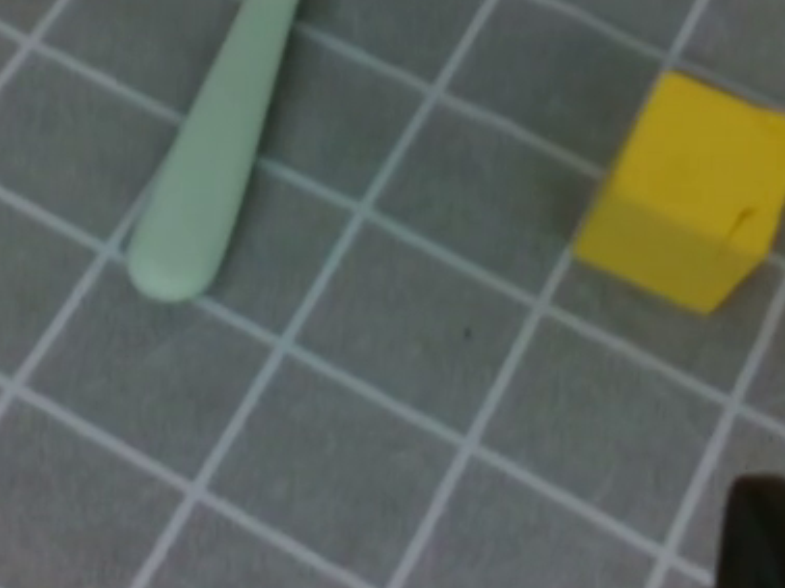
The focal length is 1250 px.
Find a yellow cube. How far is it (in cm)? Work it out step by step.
Pixel: (686, 212)
Opposite edges: (652, 289), (738, 101)
Span in the image = √((738 − 652)² + (289 − 101)²) = 207 px
Physical span ≈ 4.8 cm
Distance from the camera = focal length × physical span ÷ span in the image = 1250 × 4.8 ÷ 207 = 29.0 cm
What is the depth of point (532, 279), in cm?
30.2
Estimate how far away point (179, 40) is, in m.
0.323
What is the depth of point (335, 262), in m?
0.301
